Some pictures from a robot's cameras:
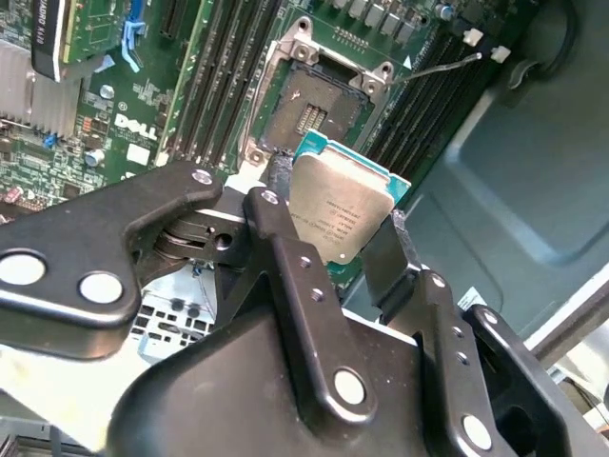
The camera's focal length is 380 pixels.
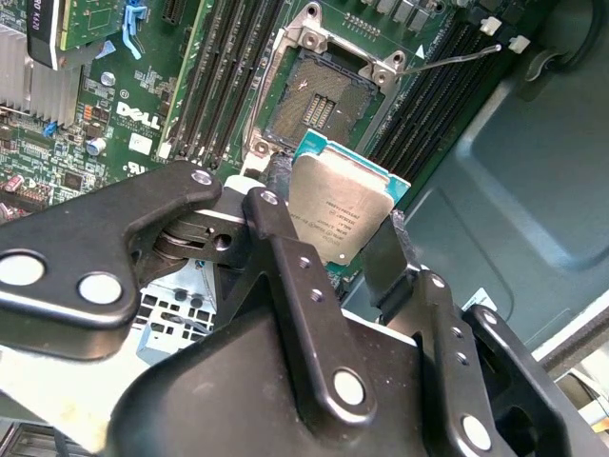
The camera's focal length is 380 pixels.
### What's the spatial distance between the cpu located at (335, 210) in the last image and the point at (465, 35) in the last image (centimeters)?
14.2 centimeters

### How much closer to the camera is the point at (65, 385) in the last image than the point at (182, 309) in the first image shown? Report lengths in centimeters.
28.4 centimeters

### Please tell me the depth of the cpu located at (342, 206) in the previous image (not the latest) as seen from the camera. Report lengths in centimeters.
14.6 centimeters

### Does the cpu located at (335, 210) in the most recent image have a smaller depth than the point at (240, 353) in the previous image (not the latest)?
No

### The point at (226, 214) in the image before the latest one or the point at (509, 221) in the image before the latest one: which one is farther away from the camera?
The point at (509, 221) in the image before the latest one

